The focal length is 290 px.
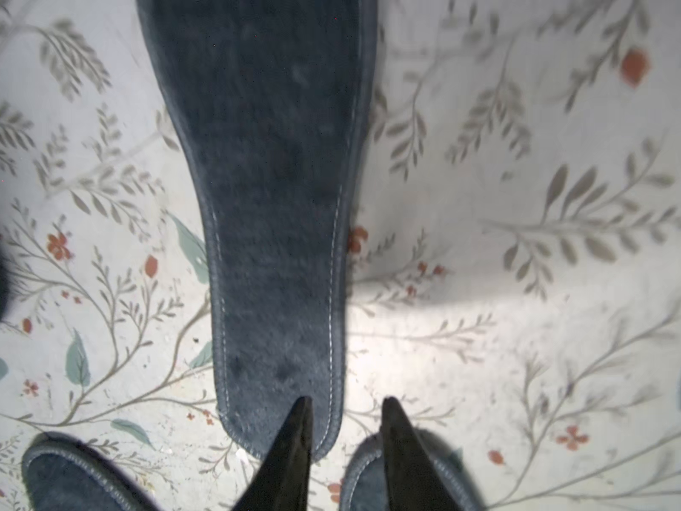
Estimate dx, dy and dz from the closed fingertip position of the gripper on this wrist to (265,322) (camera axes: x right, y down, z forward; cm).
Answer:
(-3.7, -2.1, 3.3)

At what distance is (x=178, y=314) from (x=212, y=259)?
0.04m

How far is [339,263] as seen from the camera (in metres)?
0.12

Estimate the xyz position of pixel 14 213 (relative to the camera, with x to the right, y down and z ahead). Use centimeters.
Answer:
(-15.4, -1.8, 13.9)

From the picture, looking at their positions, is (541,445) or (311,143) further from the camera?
(541,445)

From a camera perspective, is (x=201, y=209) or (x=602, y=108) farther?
(x=201, y=209)

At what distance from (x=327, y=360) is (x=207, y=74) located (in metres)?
0.12

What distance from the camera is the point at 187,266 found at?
132mm

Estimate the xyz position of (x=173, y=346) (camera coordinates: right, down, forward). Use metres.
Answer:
(-0.082, 0.042, 0.144)

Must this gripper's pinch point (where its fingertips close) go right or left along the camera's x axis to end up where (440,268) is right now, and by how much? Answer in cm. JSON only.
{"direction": "right", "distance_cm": 3.6}

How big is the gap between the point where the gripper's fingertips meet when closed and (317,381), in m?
0.04

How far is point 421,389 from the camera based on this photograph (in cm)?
12.8

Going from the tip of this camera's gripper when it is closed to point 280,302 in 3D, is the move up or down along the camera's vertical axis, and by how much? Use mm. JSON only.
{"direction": "up", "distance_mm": 30}

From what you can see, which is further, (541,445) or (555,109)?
(541,445)

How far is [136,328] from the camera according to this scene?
0.14m

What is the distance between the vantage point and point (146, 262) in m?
0.14

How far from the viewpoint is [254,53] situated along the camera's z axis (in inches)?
3.98

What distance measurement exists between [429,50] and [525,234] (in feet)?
0.23

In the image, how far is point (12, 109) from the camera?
12.6cm

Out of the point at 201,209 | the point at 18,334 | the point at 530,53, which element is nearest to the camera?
the point at 530,53

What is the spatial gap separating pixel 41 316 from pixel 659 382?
28.5 cm

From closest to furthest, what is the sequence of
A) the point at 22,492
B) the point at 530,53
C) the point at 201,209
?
the point at 530,53 < the point at 201,209 < the point at 22,492

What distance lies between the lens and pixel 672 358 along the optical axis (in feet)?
0.35

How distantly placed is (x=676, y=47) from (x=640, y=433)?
13.5 centimetres

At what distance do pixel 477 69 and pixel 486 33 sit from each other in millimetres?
10

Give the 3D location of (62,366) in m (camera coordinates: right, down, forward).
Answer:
(-0.149, 0.056, 0.159)

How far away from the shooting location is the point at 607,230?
3.97 inches
